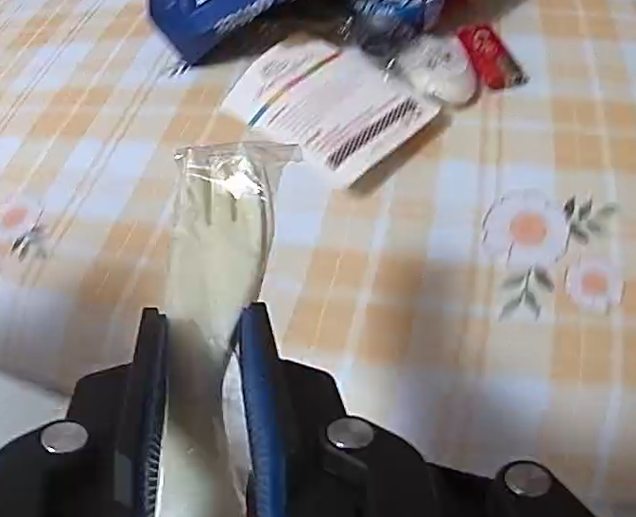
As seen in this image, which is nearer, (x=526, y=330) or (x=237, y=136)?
(x=526, y=330)

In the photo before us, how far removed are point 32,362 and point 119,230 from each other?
0.261 feet

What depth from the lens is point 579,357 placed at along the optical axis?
204 millimetres

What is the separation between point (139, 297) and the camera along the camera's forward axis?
0.828 feet

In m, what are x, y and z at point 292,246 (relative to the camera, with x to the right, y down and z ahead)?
(-0.011, -0.005, 0.255)

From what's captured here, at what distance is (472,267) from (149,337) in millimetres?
158

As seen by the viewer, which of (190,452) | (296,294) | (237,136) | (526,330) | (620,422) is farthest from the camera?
(237,136)

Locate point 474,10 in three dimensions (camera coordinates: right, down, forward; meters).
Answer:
(0.102, -0.146, 0.326)

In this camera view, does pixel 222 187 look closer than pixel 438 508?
No

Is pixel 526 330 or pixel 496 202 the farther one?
pixel 496 202

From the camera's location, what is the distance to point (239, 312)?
0.130 metres

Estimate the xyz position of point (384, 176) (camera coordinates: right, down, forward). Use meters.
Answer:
(0.031, -0.037, 0.268)

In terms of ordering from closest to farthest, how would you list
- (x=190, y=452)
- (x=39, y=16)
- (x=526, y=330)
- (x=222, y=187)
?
1. (x=190, y=452)
2. (x=222, y=187)
3. (x=526, y=330)
4. (x=39, y=16)

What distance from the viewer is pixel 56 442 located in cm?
7.3

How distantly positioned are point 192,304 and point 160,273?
13.4 centimetres

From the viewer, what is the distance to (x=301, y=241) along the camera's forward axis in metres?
0.256

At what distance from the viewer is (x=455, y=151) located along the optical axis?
0.270m

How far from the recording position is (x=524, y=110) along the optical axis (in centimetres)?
27.7

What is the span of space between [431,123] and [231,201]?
16.7 cm

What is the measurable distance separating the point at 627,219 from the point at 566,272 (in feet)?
0.136

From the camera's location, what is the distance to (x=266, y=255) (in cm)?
14.0

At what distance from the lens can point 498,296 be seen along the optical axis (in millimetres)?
225
